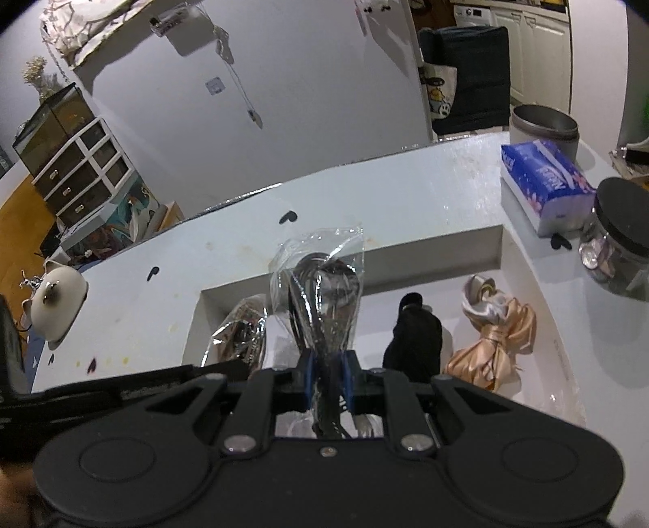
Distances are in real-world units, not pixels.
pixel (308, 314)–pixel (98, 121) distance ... 1243 millimeters
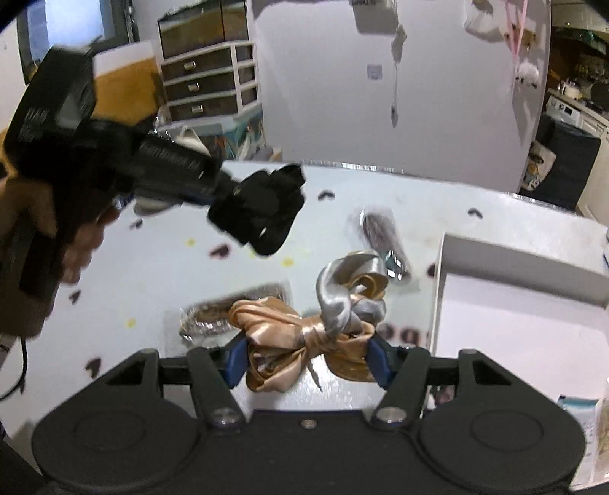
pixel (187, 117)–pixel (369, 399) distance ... 1142 millimeters
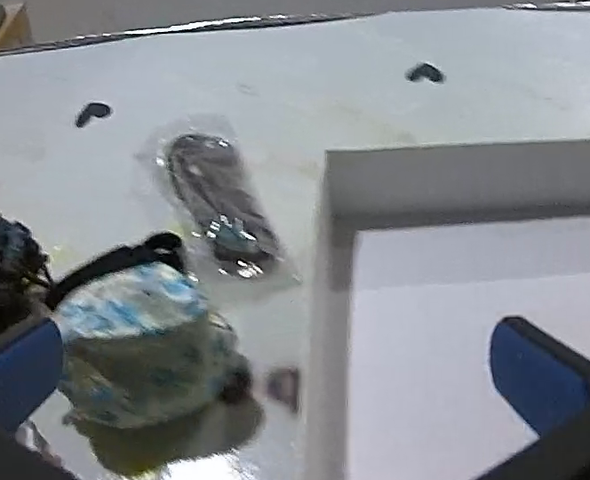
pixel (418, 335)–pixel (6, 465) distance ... 287 millimeters
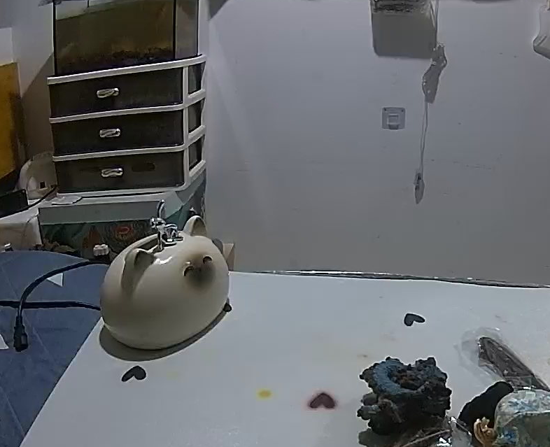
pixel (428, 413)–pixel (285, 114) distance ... 984 millimeters
